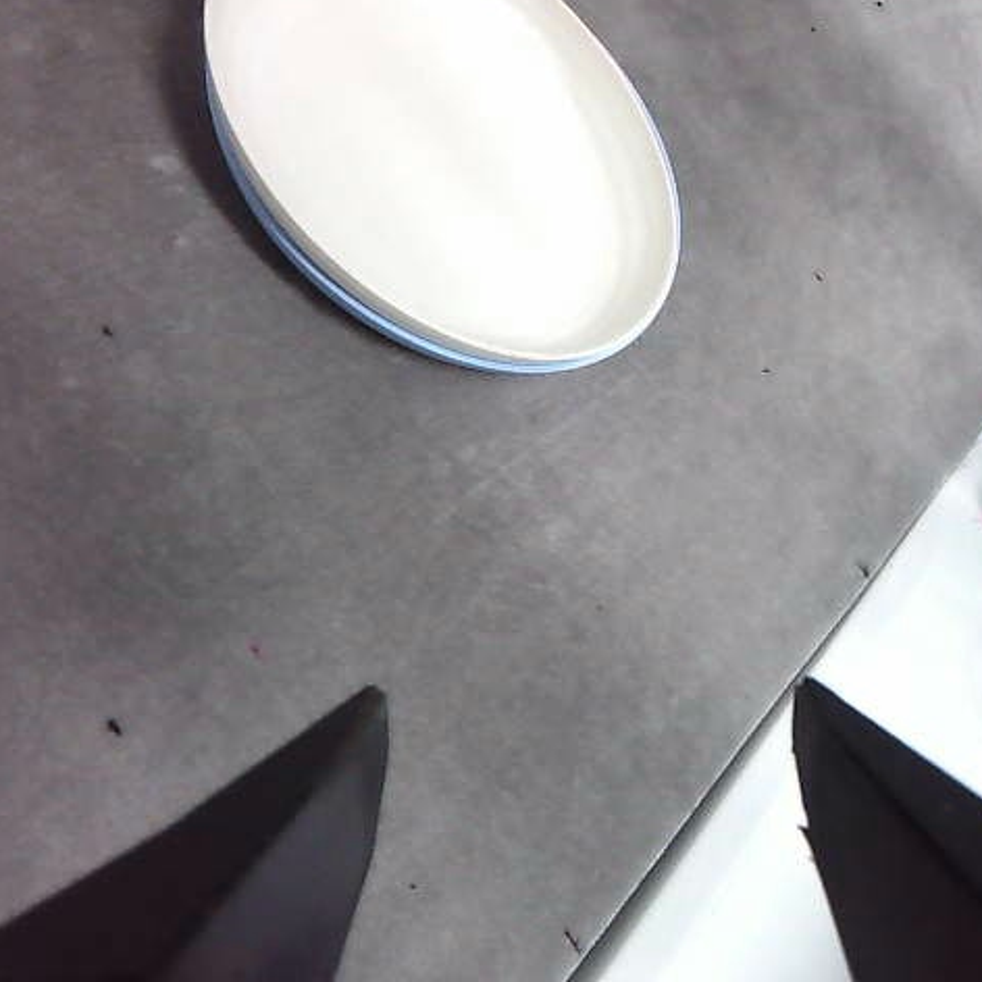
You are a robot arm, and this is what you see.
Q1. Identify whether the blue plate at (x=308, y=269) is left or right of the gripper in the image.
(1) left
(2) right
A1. 1

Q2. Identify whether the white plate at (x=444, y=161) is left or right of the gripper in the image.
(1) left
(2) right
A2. 1

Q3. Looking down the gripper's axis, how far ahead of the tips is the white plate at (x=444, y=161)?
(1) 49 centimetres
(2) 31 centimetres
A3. 2

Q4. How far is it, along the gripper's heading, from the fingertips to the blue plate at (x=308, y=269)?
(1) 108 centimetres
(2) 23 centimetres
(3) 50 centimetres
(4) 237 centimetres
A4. 2

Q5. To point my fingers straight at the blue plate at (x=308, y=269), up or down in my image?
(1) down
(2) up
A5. 2

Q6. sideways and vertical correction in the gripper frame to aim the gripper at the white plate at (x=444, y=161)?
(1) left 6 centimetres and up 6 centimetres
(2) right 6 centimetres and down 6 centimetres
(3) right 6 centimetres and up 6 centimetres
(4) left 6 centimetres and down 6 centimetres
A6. 1

